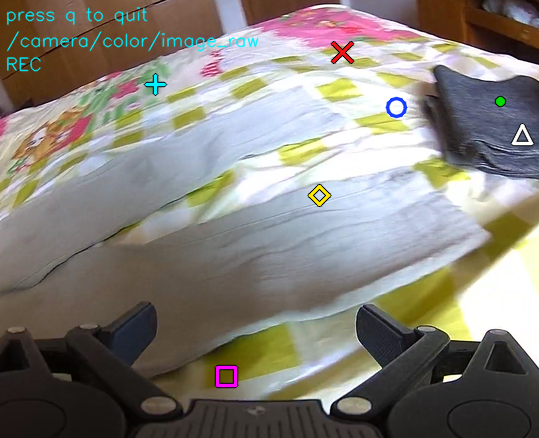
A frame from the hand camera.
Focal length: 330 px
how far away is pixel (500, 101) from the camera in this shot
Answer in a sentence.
It's about 323 millimeters away.
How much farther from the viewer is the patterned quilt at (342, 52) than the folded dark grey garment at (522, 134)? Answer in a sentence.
That's about 342 millimeters.
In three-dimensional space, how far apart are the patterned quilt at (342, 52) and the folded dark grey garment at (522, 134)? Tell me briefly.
About 440 millimeters, straight-line.
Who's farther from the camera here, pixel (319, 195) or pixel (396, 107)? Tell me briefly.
Pixel (396, 107).
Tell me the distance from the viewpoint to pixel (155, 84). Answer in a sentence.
I'd say 754 millimeters.
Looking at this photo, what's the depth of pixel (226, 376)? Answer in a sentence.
That's 172 millimeters.
